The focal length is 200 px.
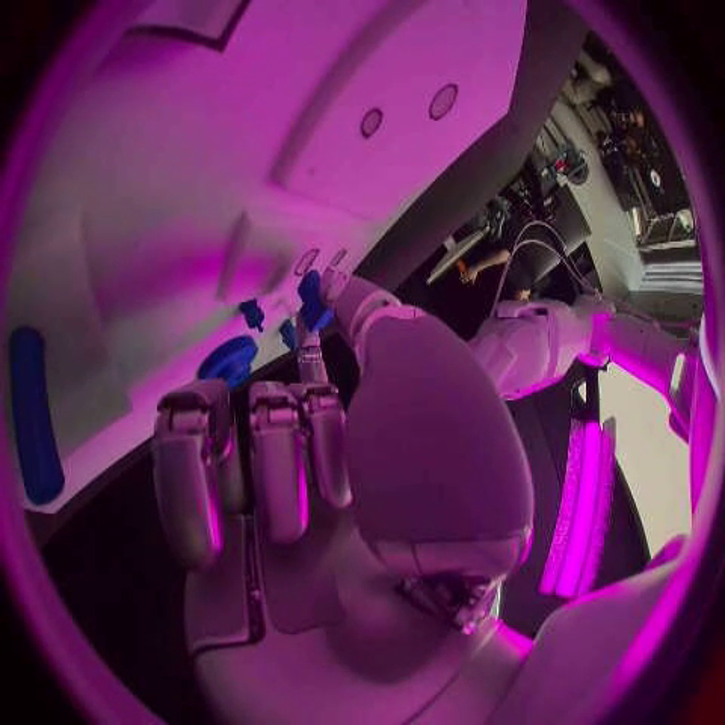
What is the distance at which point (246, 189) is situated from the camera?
0.213 feet

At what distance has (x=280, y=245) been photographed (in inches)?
4.02

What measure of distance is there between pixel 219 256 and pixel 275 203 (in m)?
0.034

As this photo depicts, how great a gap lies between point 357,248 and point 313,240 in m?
0.071

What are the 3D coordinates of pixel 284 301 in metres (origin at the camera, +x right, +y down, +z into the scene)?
(-0.066, -0.044, 0.176)

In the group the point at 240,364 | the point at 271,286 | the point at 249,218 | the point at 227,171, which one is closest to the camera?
the point at 227,171

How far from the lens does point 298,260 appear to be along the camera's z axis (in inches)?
5.02

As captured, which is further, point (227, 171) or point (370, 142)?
point (370, 142)

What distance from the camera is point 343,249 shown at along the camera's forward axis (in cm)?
16.2

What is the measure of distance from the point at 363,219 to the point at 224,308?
4.49 inches

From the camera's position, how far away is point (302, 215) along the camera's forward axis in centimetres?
9.8

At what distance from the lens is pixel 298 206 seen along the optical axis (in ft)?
0.299

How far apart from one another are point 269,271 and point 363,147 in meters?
0.077

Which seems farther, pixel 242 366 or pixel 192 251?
pixel 242 366

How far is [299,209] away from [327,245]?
0.150ft

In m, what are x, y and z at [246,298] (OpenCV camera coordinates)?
(-0.070, -0.032, 0.116)

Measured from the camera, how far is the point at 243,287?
0.349 feet

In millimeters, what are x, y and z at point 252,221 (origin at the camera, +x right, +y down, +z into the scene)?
(-47, -51, 76)

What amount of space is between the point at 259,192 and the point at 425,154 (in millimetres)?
115

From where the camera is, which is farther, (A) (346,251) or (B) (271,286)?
(A) (346,251)

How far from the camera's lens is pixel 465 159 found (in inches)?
6.28

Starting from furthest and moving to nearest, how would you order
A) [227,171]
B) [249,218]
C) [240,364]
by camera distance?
1. [240,364]
2. [249,218]
3. [227,171]

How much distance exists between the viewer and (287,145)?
61 millimetres
